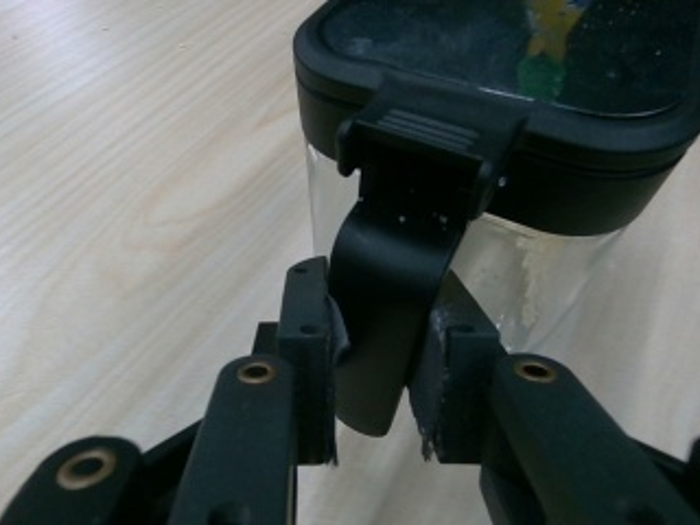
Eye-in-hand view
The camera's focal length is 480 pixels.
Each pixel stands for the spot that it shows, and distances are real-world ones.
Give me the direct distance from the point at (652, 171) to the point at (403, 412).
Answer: 3.4 in
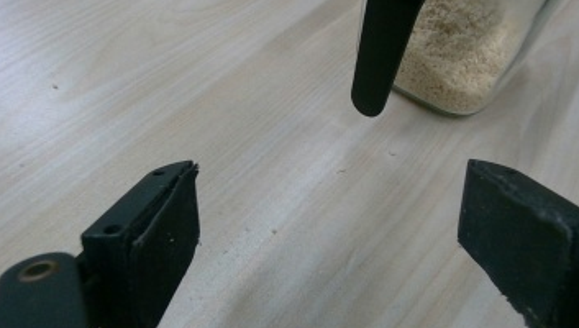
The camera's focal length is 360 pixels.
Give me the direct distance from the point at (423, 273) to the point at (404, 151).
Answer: 2.1 in
